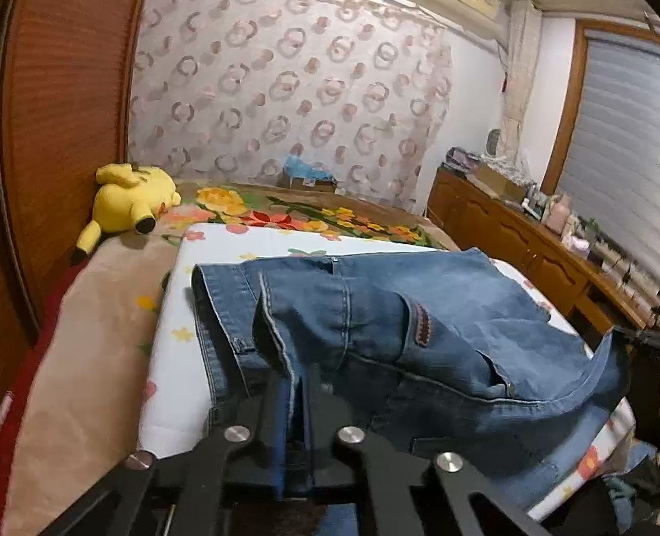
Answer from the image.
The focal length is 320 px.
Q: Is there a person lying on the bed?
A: No, nobody is lying there.
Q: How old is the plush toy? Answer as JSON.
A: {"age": null, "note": "can't tell from the photo"}
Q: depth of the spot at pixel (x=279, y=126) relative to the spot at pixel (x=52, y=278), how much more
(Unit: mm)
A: Approximately 1413 mm.
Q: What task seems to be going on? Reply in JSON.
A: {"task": "handling or folding a denim garment on a bed"}
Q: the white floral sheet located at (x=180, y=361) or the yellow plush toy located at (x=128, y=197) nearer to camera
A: The white floral sheet.
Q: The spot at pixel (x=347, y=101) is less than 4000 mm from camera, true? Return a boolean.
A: True
